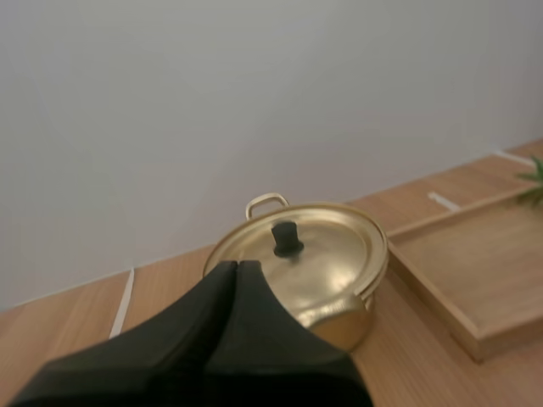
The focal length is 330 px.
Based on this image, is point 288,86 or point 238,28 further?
point 288,86

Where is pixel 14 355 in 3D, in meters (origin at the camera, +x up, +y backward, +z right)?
(-0.176, -0.375, -0.301)

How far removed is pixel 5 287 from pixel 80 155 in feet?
0.751

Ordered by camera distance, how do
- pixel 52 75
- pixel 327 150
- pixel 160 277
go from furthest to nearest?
pixel 327 150, pixel 160 277, pixel 52 75

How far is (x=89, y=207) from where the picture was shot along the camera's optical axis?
0.448 m

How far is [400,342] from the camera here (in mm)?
275

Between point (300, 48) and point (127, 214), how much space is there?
1.075ft

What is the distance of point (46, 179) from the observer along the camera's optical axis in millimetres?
423

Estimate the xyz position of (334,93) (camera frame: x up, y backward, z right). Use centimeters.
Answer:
(15.3, -46.2, 8.0)

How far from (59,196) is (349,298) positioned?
41.0 cm

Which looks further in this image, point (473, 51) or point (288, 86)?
point (473, 51)

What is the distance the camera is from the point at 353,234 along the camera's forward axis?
12.25 inches

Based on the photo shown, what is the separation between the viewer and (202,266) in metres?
0.456

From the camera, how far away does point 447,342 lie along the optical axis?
26.5 cm

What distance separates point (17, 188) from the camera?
41.9 cm

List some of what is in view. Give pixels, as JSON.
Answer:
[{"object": "gold pot", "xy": [339, 318]}]

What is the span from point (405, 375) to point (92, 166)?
16.70 inches

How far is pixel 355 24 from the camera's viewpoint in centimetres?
43.2
